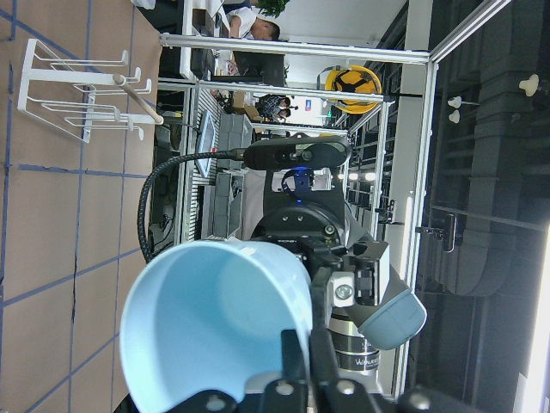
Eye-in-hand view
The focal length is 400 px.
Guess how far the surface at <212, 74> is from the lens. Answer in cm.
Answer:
Approximately 227 centimetres
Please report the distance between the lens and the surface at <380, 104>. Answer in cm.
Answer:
Approximately 196 centimetres
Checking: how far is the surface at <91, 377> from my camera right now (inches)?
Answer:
Approximately 41 inches
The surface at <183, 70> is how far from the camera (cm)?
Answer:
Approximately 188 centimetres
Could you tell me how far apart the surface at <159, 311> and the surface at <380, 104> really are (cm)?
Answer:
Approximately 195 centimetres
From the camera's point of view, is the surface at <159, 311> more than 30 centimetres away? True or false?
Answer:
False
